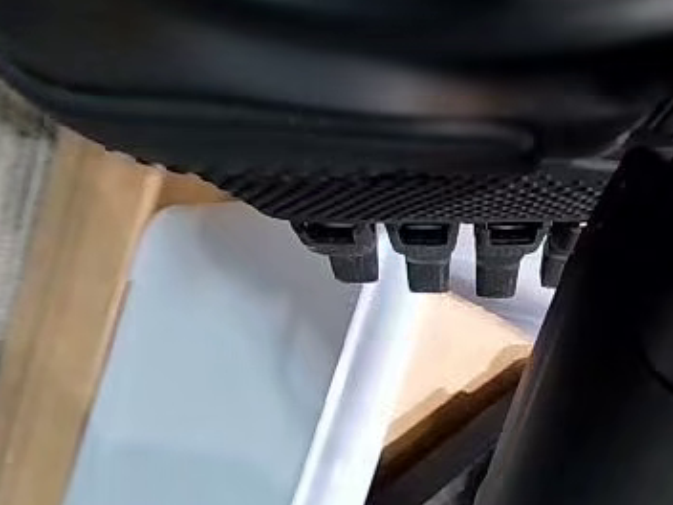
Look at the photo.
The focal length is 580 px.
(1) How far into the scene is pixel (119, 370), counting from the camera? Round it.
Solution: 54 centimeters, roughly.
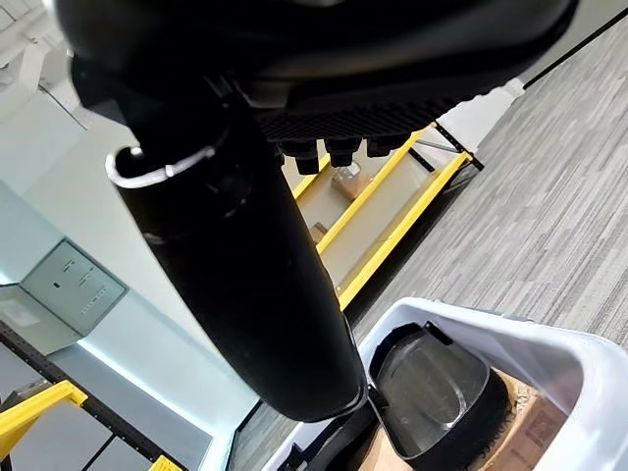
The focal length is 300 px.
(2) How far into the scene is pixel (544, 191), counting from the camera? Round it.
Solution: 127 centimeters, roughly.
